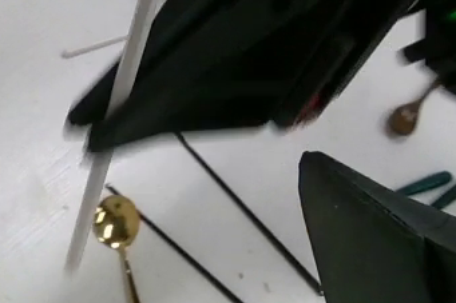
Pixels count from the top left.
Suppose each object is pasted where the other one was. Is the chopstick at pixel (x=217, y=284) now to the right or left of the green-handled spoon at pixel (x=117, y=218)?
Left.
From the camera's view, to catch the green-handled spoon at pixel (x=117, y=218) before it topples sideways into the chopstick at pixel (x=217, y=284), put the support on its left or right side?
Right.
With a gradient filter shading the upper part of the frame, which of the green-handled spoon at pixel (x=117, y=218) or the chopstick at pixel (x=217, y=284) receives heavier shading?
The green-handled spoon.
